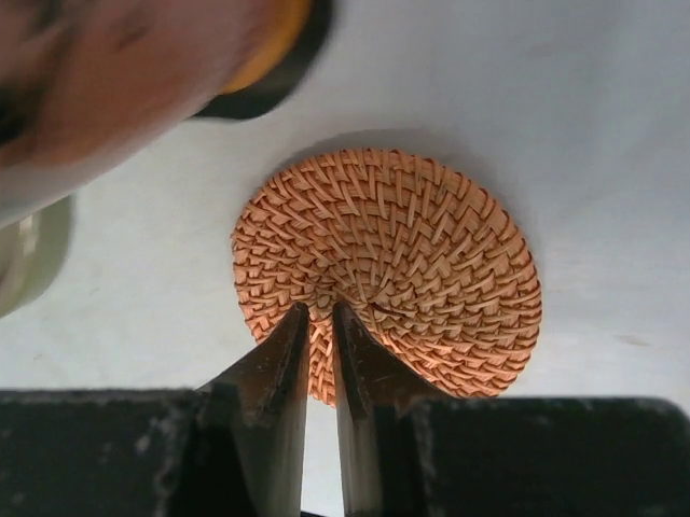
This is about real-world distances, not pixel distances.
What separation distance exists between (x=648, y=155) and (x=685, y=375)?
6.7 cm

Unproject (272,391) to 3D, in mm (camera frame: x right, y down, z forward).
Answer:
(-13, 24, 81)

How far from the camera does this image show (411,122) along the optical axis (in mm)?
125

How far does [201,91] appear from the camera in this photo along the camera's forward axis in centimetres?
9.1

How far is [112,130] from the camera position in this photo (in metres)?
0.070

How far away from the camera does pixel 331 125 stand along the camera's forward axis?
0.130 meters

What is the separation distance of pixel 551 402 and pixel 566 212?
10.2cm

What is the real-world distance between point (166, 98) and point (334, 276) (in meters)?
0.078

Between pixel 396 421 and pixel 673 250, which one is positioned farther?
pixel 673 250

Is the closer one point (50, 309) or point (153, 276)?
point (153, 276)

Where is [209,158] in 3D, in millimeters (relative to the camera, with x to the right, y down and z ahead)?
(-43, -31, 144)

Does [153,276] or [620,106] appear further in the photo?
[153,276]

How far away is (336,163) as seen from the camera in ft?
0.428

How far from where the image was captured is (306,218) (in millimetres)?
139

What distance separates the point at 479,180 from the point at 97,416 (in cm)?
11.3

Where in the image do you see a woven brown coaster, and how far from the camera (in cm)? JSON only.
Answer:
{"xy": [401, 253], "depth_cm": 13.6}

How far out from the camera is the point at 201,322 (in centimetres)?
17.7

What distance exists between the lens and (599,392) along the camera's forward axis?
5.80 inches
